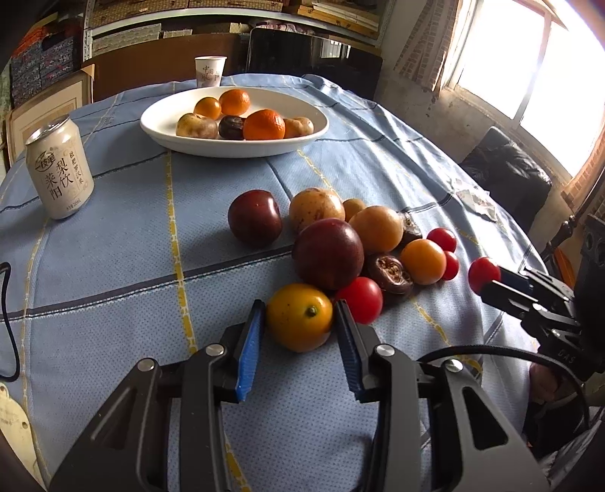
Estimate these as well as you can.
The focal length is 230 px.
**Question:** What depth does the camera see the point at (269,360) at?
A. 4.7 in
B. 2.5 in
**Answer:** A

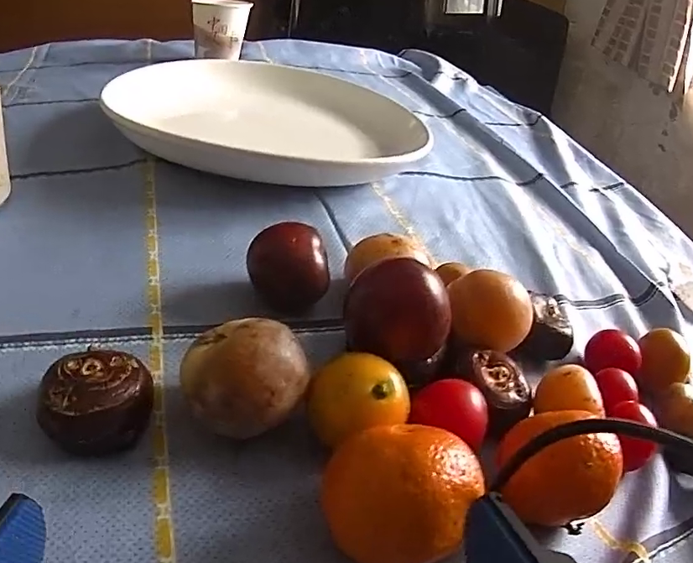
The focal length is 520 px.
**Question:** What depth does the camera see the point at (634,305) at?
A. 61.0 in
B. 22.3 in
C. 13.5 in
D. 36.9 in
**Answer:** C

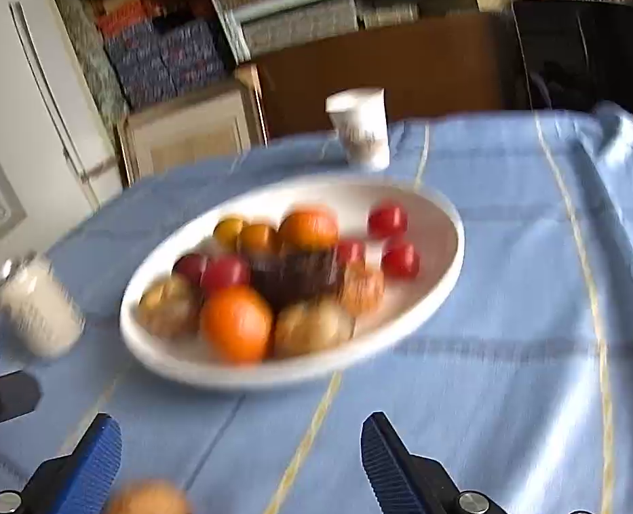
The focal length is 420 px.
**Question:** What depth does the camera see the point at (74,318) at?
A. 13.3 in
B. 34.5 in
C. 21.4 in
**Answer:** A

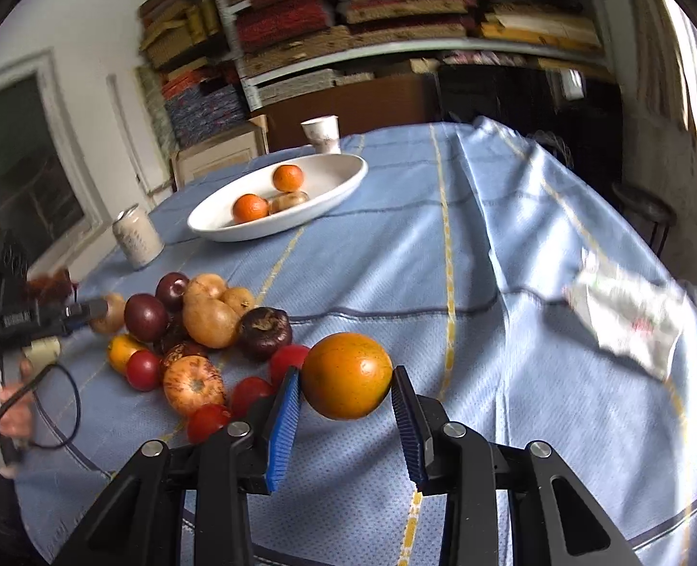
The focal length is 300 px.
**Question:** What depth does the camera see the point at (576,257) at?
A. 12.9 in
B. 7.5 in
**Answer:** B

